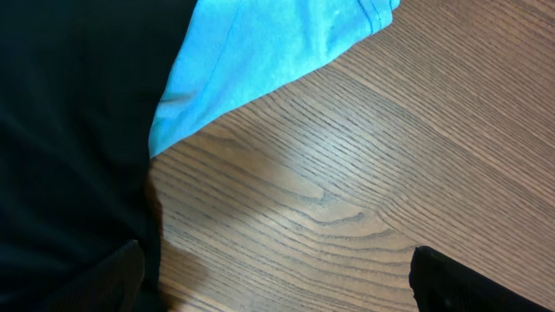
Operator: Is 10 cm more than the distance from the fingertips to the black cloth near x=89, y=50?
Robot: No.
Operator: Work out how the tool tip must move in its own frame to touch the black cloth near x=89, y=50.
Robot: Left 12.4 cm, then up 5.4 cm, then forward 12.4 cm.
